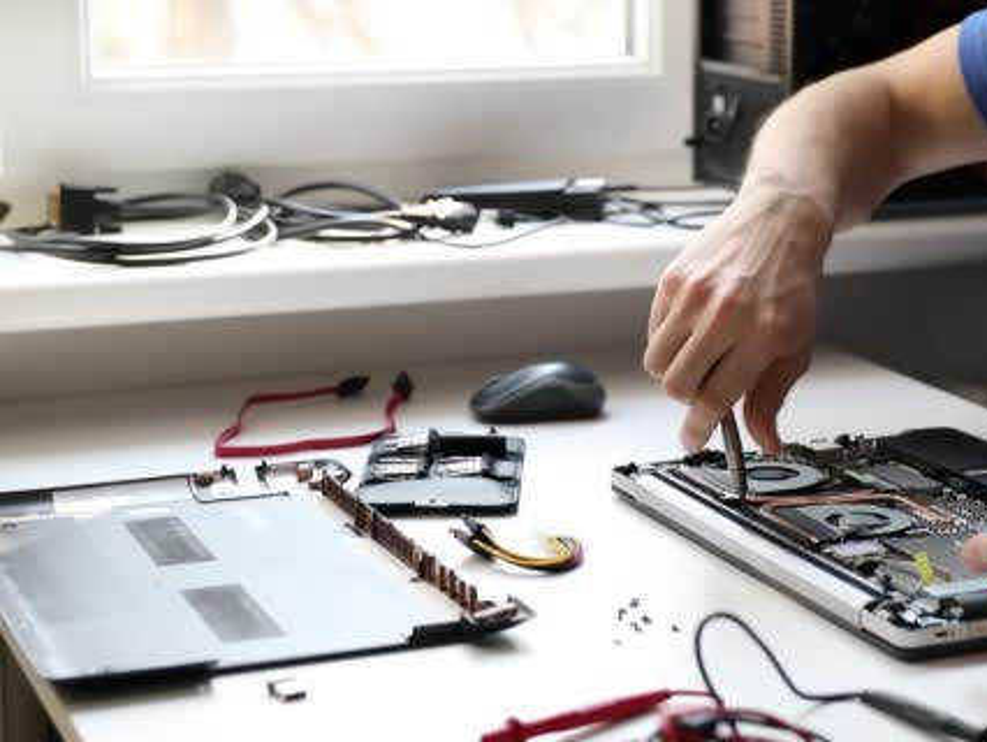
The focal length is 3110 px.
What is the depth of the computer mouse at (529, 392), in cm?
242.6
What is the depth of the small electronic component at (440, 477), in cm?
225.5
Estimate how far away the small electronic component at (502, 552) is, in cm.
209.5
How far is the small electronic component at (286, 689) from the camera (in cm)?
186.3
